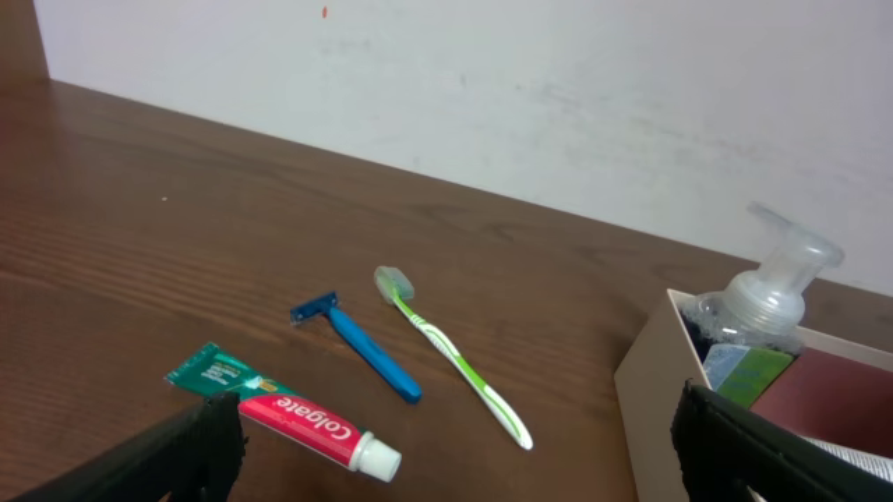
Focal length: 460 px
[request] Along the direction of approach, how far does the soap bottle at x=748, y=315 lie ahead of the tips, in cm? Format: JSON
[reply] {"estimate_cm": 16.2}
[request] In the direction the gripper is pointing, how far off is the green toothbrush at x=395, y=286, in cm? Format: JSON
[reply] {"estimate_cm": 26.0}
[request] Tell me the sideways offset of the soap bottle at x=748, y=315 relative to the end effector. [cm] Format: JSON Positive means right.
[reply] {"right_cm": 18.4}
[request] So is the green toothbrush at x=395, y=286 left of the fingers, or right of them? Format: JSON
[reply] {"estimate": "left"}
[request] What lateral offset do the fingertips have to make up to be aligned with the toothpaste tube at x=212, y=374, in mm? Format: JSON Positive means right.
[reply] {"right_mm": -144}
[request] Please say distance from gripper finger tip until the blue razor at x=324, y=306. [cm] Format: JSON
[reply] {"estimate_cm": 26.8}
